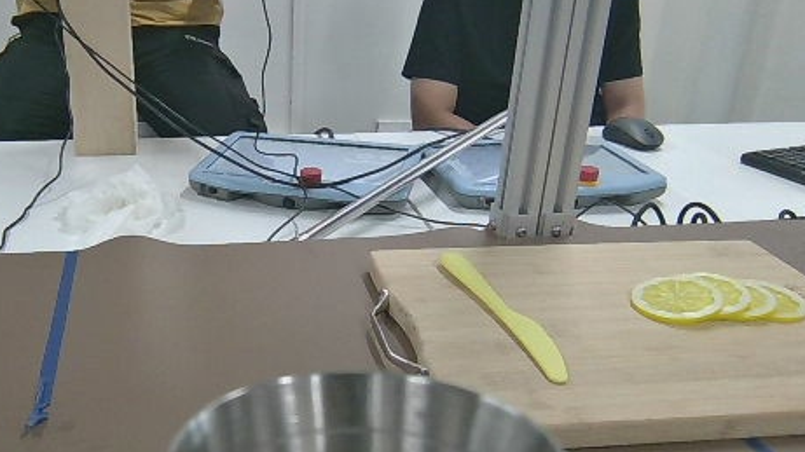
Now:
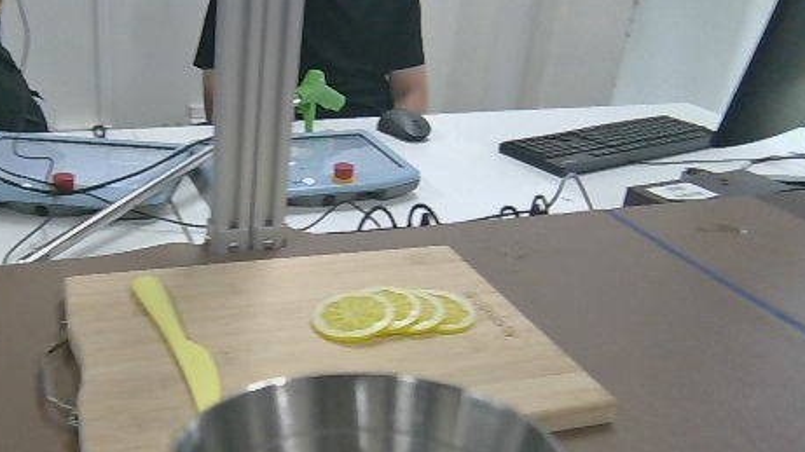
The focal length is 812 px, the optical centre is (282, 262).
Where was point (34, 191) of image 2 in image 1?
[284, 184]
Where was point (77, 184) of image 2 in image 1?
[323, 178]
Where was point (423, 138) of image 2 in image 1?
[655, 147]
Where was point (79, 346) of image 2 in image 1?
[405, 311]
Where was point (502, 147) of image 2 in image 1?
[744, 158]
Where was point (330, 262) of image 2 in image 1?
[630, 249]
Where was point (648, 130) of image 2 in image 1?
out of view
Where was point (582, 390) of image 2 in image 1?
out of view
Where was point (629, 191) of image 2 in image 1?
out of view
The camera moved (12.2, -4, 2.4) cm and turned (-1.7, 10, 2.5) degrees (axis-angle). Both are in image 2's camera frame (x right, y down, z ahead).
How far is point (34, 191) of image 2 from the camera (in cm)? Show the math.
Match in image 1: (284, 184)
Lens distortion: small
With the camera's turn undone = (284, 184) rotated by (1.7, -10, -2.5) degrees = (137, 161)
Parallax in x = 137 - 34 = 103 px
Pixels from centre = 137 - 282 = -145 px
Depth = (focal length * move right - pixels from centre * move ahead) / parallax = (812 * 12.2 - (-145) * 2.4) / 103 = (9906.4 - (-348)) / 103 = 10254.4 / 103 = 99.6 cm
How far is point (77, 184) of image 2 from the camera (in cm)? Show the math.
Match in image 1: (323, 178)
Lens distortion: small
With the camera's turn undone = (323, 178) rotated by (1.7, -10, -2.5) degrees = (176, 154)
Parallax in x = 176 - 77 = 99 px
Pixels from centre = 176 - 282 = -106 px
Depth = (focal length * move right - pixels from centre * move ahead) / parallax = (812 * 12.2 - (-106) * 2.4) / 99 = (9906.4 - (-254.4)) / 99 = 10160.8 / 99 = 102.6 cm
